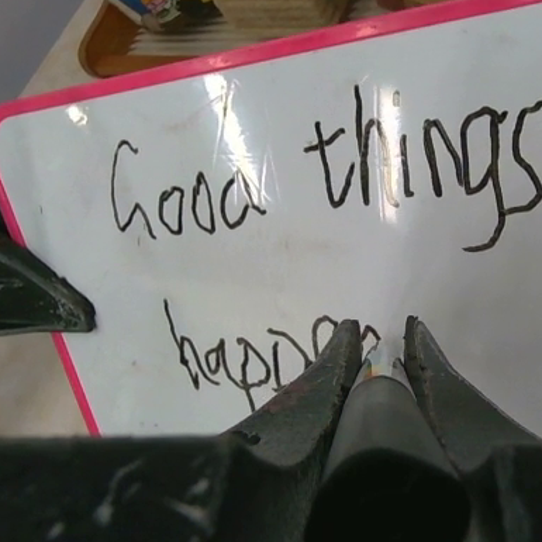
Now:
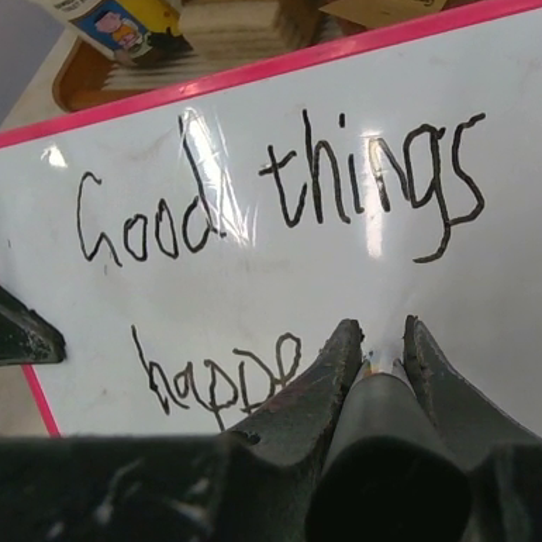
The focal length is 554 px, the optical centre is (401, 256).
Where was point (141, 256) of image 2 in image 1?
[176, 230]
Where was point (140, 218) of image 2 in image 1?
[176, 191]
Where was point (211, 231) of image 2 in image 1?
[251, 208]
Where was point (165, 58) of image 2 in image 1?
[193, 24]
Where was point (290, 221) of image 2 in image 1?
[335, 202]
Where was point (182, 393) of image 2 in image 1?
[213, 369]
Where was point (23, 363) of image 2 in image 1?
[52, 331]
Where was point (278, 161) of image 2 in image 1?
[325, 138]
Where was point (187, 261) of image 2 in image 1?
[224, 237]
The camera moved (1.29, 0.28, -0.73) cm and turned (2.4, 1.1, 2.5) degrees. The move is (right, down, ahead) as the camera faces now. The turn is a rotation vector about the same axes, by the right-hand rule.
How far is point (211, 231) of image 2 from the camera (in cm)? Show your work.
Match in image 1: (251, 208)
Lens distortion: small
Corrected for the turn = (251, 208) rotated by (-2.4, -1.1, -2.5) degrees = (238, 238)
Shift in x = 238 - 211 = 27 px
Pixels from centre = 238 - 401 = -163 px
Depth = (focal length · move right - pixels from centre · move ahead) / shift = (554 · 1.29 - (-163) · (-0.73)) / 27 = (714.66 - 118.99) / 27 = 595.67 / 27 = 22.1 cm
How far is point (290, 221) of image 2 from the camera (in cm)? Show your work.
Match in image 1: (335, 202)
Lens distortion: small
Corrected for the turn = (335, 202) rotated by (-2.4, -1.1, -2.5) degrees = (323, 228)
Shift in x = 323 - 290 = 33 px
Pixels from centre = 323 - 401 = -78 px
Depth = (focal length · move right - pixels from centre · move ahead) / shift = (554 · 1.29 - (-78) · (-0.73)) / 33 = (714.66 - 56.94) / 33 = 657.72 / 33 = 19.9 cm
